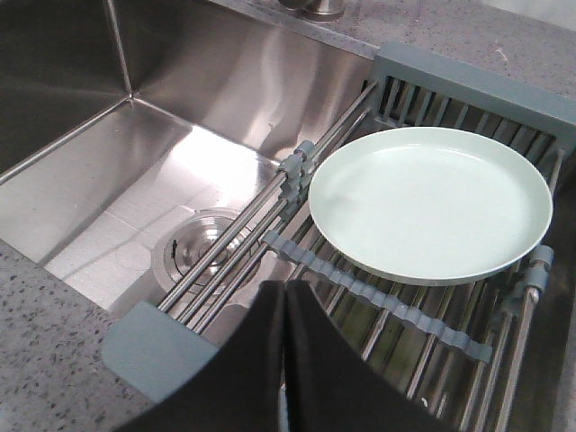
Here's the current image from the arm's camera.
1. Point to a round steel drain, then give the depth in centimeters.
(193, 247), 48.7 centimetres
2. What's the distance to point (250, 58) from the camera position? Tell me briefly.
Point (250, 58) is at a depth of 50.4 centimetres.
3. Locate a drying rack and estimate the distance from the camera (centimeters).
(468, 76), 38.3 centimetres
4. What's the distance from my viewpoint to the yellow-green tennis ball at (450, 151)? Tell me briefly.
I can't see the yellow-green tennis ball here.
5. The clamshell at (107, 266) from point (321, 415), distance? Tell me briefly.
No clamshell in view, so I can't say.
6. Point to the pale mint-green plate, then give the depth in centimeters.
(431, 201), 35.6 centimetres
